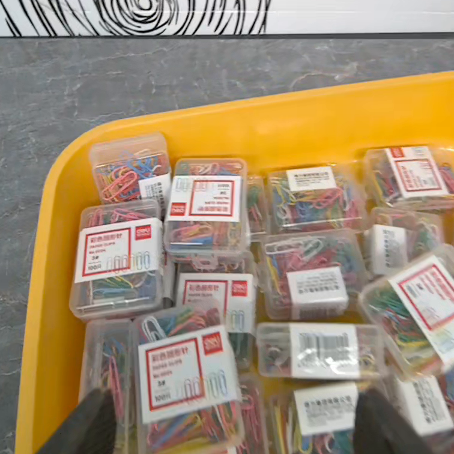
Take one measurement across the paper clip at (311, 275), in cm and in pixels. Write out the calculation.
Real size ≈ 6.8 cm
Opposite edges: (264, 280), (366, 271)
Size in the image = sqrt((366 - 264)^2 + (280 - 271)^2) = 102 px
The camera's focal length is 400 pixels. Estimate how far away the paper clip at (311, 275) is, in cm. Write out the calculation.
Depth = focal length * real size / size in the image = 400 * 6.8 / 102 = 26.7 cm
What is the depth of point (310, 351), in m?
0.213
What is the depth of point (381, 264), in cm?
27.0
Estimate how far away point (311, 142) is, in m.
0.326
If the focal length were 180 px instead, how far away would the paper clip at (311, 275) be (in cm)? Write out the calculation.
Depth = focal length * real size / size in the image = 180 * 6.8 / 102 = 12.0 cm
